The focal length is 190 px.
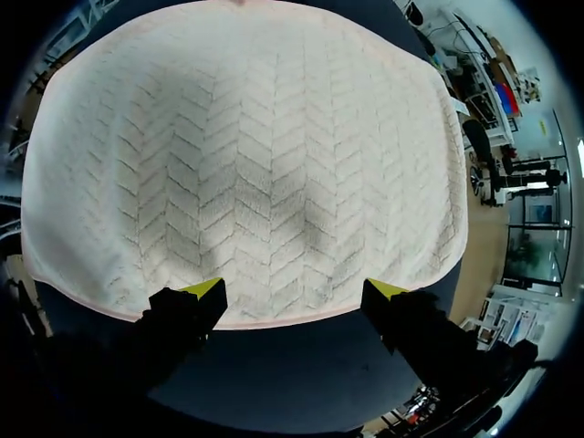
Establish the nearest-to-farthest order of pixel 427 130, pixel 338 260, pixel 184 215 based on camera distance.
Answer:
pixel 184 215 < pixel 338 260 < pixel 427 130

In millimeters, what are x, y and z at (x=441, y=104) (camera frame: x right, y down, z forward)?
(231, -180, 201)

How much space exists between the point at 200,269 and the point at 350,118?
18.4cm

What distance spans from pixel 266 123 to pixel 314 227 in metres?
0.091

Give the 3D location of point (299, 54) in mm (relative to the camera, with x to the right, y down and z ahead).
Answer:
(3, -169, 146)

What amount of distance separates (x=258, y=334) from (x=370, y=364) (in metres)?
0.157

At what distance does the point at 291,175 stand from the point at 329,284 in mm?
93

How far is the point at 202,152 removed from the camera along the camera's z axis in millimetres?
128

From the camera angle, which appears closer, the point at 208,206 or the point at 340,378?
the point at 208,206

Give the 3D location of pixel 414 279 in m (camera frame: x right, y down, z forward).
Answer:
(0.131, 0.069, 0.176)

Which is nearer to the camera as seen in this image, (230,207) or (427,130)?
(230,207)

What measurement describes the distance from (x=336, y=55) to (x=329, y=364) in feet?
1.121

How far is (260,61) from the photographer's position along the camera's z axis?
13.7cm

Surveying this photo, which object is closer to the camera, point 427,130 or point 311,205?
point 311,205

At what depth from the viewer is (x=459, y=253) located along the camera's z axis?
0.195 meters

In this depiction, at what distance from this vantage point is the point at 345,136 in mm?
157

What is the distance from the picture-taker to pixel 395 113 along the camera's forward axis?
174 millimetres

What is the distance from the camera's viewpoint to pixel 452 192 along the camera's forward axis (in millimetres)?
196

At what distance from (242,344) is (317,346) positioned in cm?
7.1

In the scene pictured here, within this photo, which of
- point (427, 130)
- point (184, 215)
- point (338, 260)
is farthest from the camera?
point (427, 130)

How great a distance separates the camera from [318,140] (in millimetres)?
151

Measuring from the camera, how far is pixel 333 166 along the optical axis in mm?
154

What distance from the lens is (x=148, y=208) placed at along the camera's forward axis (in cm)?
11.6
